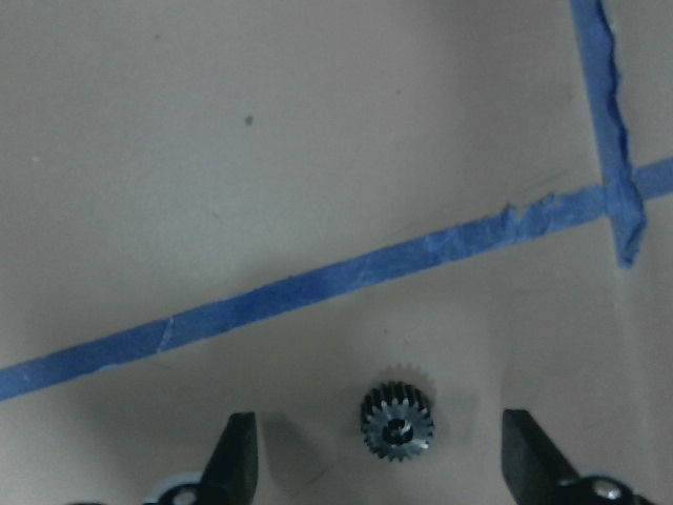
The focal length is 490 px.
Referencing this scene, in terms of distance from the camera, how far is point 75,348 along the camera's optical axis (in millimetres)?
151

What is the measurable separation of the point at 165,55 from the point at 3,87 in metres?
0.046

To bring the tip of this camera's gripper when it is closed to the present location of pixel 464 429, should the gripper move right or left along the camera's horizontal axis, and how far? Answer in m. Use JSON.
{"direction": "right", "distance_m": 0.028}

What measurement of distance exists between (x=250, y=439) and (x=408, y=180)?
0.284 ft

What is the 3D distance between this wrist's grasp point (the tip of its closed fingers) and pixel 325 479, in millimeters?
24

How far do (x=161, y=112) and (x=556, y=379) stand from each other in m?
0.141

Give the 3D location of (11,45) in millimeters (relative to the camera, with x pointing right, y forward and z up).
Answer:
(-87, 129, 55)

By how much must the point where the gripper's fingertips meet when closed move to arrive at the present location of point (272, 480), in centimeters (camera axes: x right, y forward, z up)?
(-3.5, 0.2, -1.8)

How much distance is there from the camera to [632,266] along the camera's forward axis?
143 millimetres

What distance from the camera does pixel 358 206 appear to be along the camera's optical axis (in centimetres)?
13.9

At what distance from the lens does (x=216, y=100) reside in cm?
13.2

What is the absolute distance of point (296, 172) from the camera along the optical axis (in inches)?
5.38

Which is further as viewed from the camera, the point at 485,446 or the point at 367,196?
the point at 485,446

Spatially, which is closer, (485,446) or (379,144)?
(379,144)

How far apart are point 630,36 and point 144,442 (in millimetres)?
186

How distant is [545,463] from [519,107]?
9.2 cm

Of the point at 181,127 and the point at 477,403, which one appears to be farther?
the point at 477,403

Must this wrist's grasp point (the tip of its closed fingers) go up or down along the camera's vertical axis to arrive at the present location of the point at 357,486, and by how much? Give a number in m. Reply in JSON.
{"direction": "down", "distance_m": 0.020}

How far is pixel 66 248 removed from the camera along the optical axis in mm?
143

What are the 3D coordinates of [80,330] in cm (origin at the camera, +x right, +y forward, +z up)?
(-7.9, 14.9, -2.3)

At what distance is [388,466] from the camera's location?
16.1 centimetres

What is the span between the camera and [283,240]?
0.464 ft

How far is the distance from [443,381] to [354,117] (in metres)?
0.084

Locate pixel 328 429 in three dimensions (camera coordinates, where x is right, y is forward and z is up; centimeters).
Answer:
(-0.3, 15.7, -5.7)

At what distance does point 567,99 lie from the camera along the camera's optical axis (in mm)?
131
